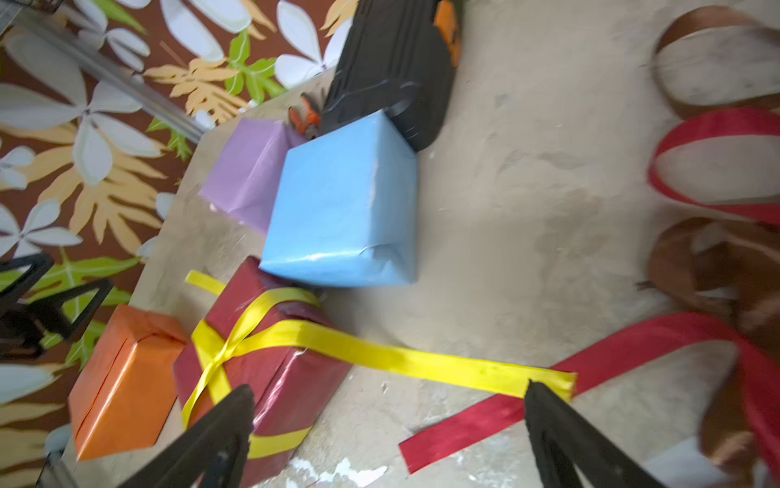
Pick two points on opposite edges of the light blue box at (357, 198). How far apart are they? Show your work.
Real span ≈ 14.5 cm
Edges: (277, 197), (417, 200)
Span in pixels = sqrt((417 - 277)^2 + (200 - 197)^2) = 140 px
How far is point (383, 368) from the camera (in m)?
0.237
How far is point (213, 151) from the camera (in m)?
0.656
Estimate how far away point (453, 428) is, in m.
0.202
